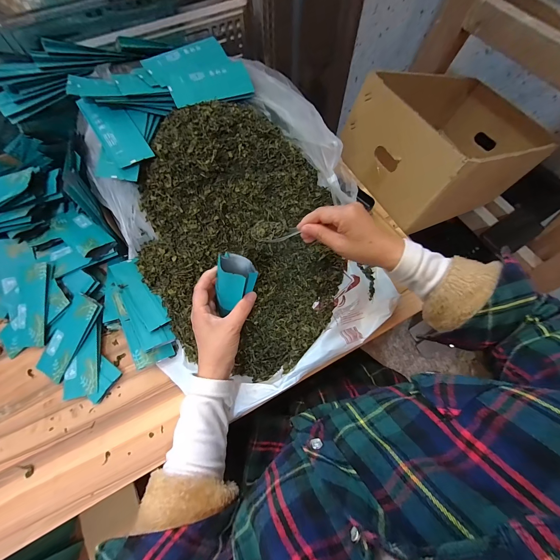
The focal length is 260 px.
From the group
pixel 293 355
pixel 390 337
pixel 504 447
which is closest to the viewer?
pixel 504 447

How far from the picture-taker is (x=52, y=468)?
36.2cm

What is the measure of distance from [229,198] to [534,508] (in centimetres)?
44.1

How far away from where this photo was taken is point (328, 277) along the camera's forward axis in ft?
1.472

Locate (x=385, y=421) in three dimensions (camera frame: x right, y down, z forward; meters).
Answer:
(0.089, 0.120, 0.221)

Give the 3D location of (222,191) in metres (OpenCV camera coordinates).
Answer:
(-0.092, -0.142, 0.420)

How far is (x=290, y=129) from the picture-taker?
1.460 ft

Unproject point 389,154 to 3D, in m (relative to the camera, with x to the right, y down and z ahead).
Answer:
(0.204, -0.234, 0.484)

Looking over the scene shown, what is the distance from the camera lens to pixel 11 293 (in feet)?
1.449

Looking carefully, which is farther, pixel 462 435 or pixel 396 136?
pixel 396 136

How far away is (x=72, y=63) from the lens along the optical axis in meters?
0.411

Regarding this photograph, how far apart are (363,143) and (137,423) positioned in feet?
2.076

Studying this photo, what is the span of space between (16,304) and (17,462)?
0.780ft

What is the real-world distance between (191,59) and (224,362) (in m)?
0.471

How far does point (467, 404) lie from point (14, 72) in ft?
2.245

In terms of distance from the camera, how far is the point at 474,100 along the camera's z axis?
0.642 metres

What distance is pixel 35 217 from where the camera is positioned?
440 millimetres

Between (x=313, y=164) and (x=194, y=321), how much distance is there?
32.7 centimetres

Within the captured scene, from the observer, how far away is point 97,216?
42.9 centimetres

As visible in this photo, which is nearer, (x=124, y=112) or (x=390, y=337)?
(x=124, y=112)

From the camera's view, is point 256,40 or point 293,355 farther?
point 256,40

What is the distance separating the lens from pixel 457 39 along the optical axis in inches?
21.96

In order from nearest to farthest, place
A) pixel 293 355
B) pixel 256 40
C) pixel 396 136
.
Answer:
pixel 293 355 < pixel 396 136 < pixel 256 40
